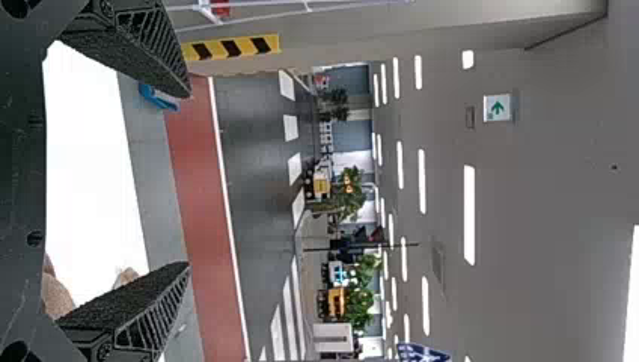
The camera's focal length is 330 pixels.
Pixel (476, 252) lies at roughly 3.96 meters from the camera.
The estimated depth of the green arrow at pixel (498, 109) from the camera is 2.86 meters.
The actual distance between pixel (608, 38) and the green arrow at pixel (498, 109) is close to 1.03 meters.
The distance from the camera to pixel (608, 38) is 1.85 meters.
The distance of pixel (86, 153) from pixel (476, 252) is about 4.27 meters.
As for pixel (483, 122) and pixel (582, 285), the farther away is pixel (483, 122).
